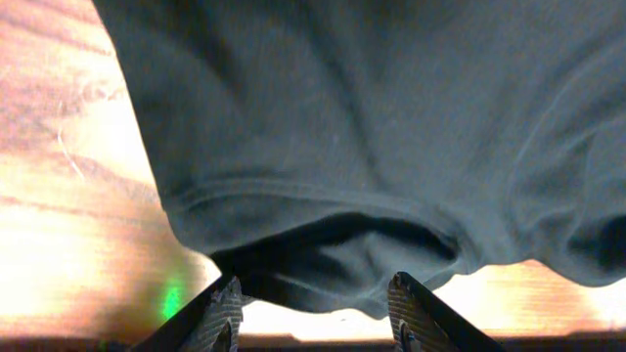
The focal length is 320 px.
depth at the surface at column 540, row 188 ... 0.180 m.
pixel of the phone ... Not in view.
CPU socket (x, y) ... Can't see any CPU socket.
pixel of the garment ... column 391, row 117
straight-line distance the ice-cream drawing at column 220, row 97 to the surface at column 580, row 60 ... Can't see any ice-cream drawing.
